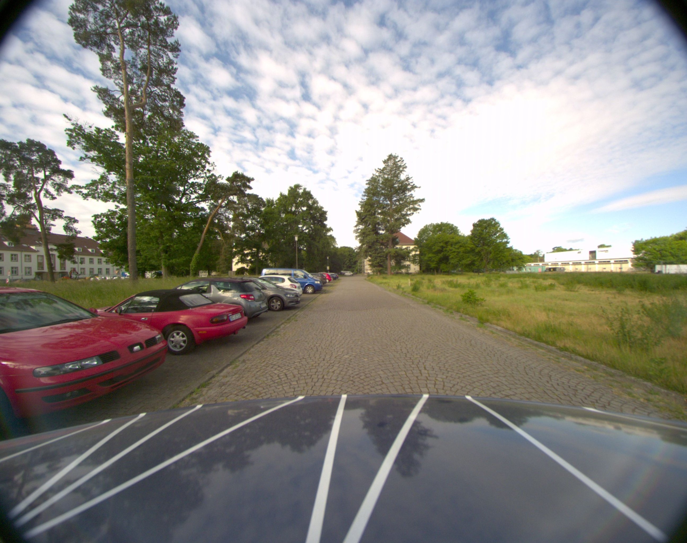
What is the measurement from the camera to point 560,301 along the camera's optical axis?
1175 cm

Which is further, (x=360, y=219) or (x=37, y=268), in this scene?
(x=37, y=268)

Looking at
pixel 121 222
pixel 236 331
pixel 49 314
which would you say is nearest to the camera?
pixel 49 314

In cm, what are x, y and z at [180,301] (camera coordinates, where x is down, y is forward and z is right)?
(60, 525, -357)

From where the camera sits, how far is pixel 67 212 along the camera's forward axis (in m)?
38.5

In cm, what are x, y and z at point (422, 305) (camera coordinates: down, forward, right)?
(156, 1193, 385)

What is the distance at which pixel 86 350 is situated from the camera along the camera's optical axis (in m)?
2.94

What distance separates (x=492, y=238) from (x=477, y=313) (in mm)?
44773

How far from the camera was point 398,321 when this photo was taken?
26.6 ft

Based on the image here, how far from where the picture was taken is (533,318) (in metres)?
7.85

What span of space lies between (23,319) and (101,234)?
236 feet

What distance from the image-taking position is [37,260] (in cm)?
7407

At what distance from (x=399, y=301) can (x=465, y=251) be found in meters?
44.8

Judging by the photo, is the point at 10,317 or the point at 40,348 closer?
the point at 40,348

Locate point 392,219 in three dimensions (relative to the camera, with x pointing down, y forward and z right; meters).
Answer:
(-13.93, 61.34, 12.26)

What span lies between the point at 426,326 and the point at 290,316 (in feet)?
16.8

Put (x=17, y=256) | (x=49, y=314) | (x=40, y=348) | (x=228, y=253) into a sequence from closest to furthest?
(x=40, y=348), (x=49, y=314), (x=228, y=253), (x=17, y=256)

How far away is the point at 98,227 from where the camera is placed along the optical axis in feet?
170

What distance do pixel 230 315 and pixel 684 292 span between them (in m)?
20.7

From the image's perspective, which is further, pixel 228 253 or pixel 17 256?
pixel 17 256

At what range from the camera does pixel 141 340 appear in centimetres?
360

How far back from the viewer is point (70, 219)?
38115 mm

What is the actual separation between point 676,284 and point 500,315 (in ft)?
42.2
